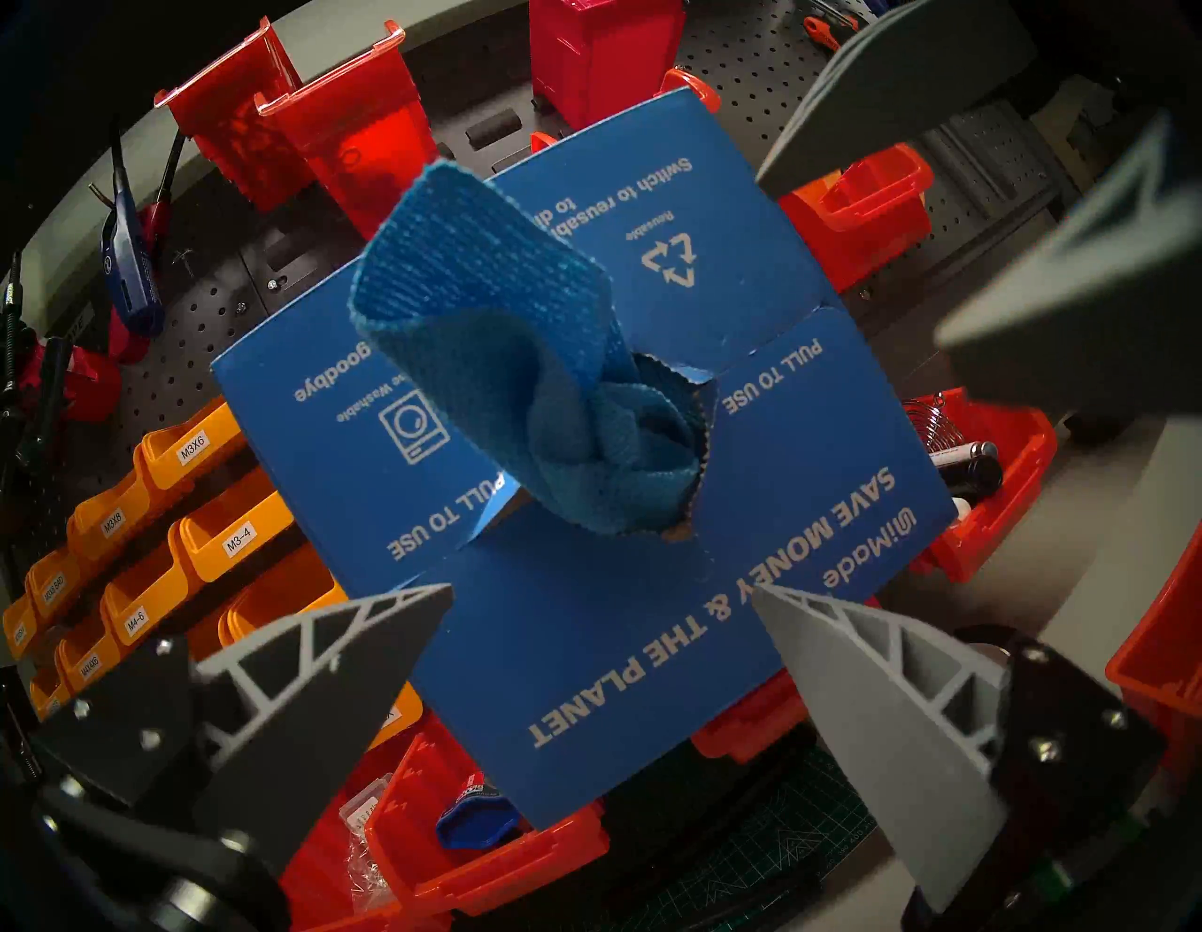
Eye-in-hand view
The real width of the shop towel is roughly 4.4 cm.
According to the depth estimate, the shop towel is 9.1 cm from the camera.
